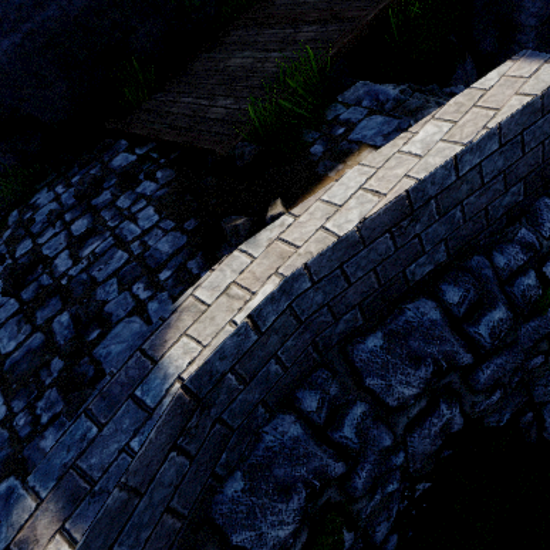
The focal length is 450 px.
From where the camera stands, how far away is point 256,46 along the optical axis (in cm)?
633

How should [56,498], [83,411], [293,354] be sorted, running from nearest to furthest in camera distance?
[56,498] < [83,411] < [293,354]

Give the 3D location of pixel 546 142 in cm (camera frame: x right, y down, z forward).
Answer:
(177, -86, 278)

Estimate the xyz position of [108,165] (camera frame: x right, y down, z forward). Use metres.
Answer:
(-2.05, -1.39, 5.65)

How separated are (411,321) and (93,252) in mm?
3091

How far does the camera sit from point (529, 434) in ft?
11.3

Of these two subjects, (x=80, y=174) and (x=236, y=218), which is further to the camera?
(x=80, y=174)

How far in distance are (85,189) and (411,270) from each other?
3937 millimetres

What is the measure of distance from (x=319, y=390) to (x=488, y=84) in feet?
7.23

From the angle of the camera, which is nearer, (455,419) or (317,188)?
(455,419)

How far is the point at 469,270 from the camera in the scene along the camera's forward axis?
296cm

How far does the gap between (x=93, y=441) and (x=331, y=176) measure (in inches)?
102

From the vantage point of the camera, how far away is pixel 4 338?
4144mm

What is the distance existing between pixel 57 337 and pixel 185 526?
2063 mm

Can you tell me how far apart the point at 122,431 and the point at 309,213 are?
1.43m

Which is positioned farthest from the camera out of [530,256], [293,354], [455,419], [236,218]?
[236,218]

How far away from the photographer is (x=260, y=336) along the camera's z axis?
2446 millimetres

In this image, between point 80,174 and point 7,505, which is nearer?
point 7,505

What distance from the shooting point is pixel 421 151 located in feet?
8.46

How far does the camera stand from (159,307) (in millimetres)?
3591

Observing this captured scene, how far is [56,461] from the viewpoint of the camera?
88.0 inches

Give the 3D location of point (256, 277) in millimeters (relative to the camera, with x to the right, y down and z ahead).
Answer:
(-93, 2, 2462)

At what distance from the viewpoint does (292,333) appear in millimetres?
2606
